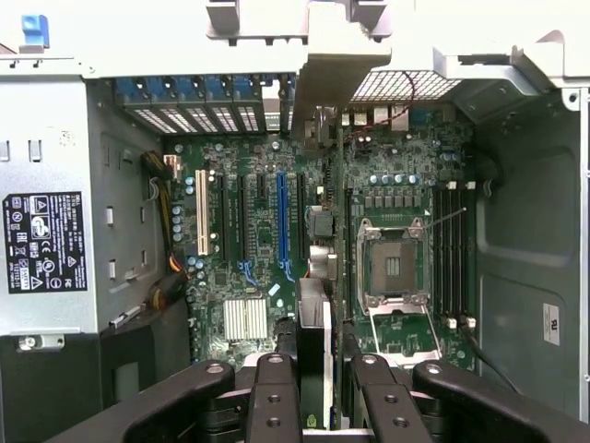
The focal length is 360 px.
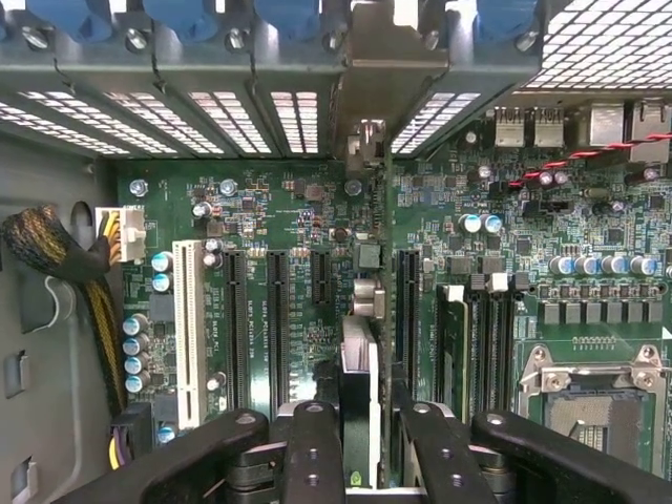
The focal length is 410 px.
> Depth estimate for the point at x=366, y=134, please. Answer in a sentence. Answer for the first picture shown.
The camera is separated from the point at x=366, y=134 by 37.6 centimeters.
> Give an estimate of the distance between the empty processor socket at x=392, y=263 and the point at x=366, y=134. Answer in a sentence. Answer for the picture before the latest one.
The segment joining the empty processor socket at x=392, y=263 and the point at x=366, y=134 has a length of 13.8 centimeters.
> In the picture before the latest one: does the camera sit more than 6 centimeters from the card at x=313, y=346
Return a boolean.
true
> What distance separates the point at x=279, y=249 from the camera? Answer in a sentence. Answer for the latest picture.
From the look of it, the point at x=279, y=249 is 19.6 centimeters from the camera.
